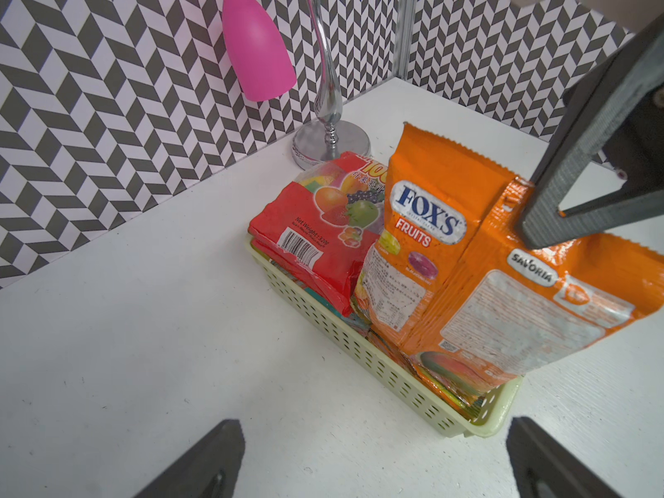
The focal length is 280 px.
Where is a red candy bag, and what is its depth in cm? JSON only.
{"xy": [317, 229], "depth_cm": 28.4}
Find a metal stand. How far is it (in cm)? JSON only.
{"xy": [325, 137], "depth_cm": 52.4}
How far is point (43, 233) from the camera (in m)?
0.364
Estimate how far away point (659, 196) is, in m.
0.105
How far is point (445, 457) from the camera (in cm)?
27.0
